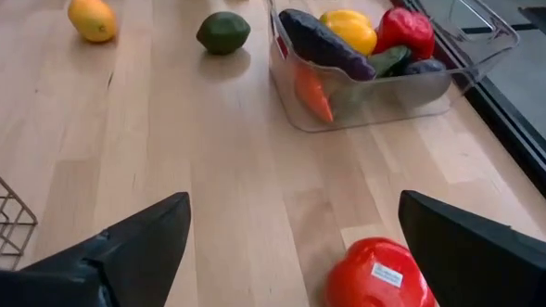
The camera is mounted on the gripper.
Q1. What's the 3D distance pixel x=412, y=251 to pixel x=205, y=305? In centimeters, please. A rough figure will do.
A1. About 20 cm

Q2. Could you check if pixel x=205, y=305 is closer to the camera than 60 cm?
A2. Yes

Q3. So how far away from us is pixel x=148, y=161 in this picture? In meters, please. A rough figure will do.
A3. About 0.32 m

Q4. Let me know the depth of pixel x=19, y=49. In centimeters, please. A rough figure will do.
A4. About 42 cm

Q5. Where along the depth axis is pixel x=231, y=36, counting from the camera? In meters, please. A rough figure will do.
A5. About 0.41 m

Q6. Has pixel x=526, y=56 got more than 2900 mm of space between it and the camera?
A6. No

